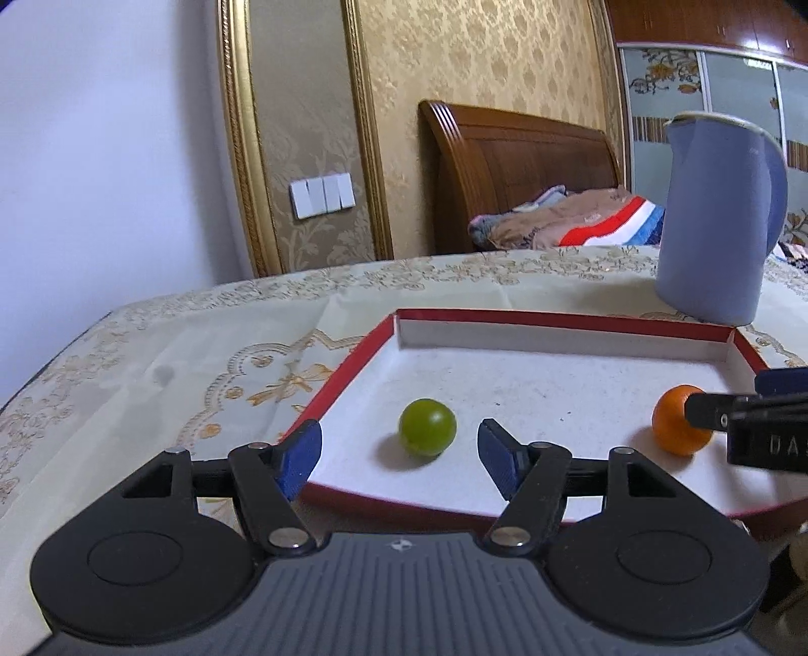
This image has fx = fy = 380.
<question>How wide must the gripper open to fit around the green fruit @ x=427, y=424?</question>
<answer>My estimate is 3.3 centimeters.</answer>
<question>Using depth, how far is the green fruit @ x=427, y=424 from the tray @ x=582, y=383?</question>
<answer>Estimated: 13.3 centimeters.</answer>
